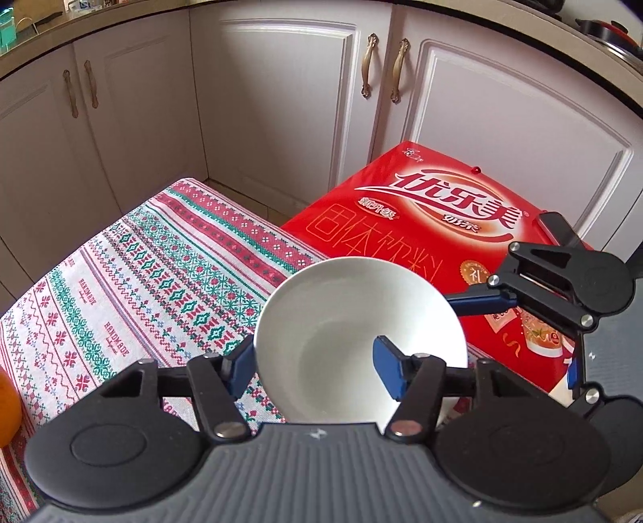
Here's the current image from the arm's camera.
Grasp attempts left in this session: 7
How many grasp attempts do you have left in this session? I have 7 grasp attempts left in this session.
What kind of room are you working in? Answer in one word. Kitchen
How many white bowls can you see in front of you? There is one white bowl.
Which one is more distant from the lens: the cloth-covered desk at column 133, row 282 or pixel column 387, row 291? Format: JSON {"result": "cloth-covered desk at column 133, row 282"}
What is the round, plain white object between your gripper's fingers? A white bowl
